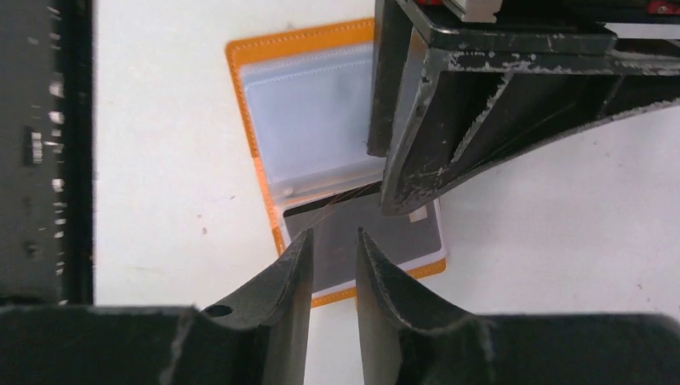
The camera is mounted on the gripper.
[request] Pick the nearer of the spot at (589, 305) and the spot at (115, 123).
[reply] the spot at (115, 123)
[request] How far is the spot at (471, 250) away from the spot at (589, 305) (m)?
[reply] 0.128 meters
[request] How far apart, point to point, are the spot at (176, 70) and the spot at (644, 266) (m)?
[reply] 0.365 meters
